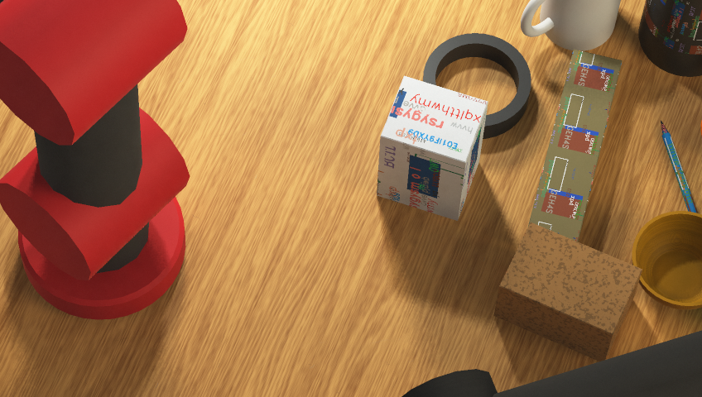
Find the real distance, not the image one, between the bowl seen at x=671, y=259 and the point at x=521, y=223. Measure in feet. Number only. 0.4
Need depth of the box seen at x=575, y=144 from the camera. Measure in feet. Number only. 6.5
Estimate how far from the lens the point at x=539, y=387 is. Measure in feet. Number only. 5.4
Range to the bowl seen at x=671, y=259? Measure in feet. Number only. 6.4
How far is the point at x=84, y=278 from the box seen at x=575, y=144? Measure in feet. Number only. 1.5
